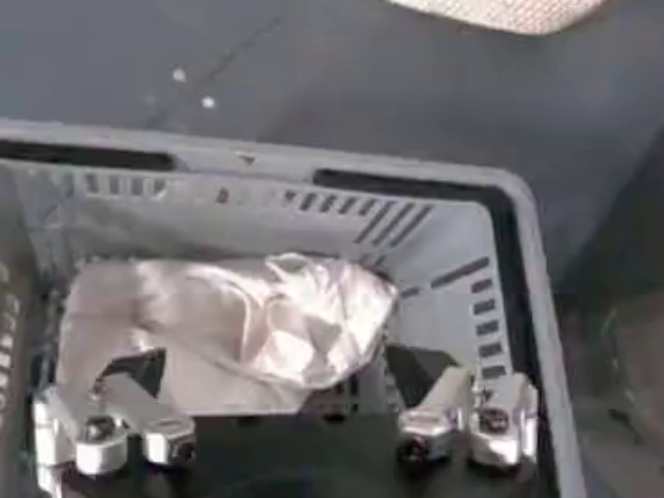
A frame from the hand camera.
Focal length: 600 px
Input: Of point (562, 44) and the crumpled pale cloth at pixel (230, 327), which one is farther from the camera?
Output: point (562, 44)
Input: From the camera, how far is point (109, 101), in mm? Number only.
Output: 473
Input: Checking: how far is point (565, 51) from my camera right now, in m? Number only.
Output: 0.622
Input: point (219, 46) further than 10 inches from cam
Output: Yep.
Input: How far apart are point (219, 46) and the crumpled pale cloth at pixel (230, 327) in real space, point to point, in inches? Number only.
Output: 10.7
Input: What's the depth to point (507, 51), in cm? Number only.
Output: 60.3
